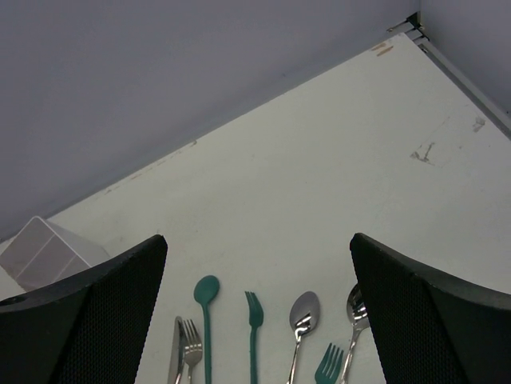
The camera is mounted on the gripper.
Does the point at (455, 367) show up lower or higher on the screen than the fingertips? The point at (455, 367) is lower in the picture.
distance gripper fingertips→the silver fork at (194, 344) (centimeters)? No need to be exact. The distance from the fingertips to the silver fork at (194, 344) is 35 centimeters.
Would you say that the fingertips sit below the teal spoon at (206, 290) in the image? Nope.
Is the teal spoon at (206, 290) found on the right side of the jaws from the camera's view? nope
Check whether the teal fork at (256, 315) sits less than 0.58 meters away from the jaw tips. yep
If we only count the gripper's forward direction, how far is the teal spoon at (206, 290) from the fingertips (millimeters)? The forward distance from the fingertips along the approach axis to the teal spoon at (206, 290) is 109 millimeters.
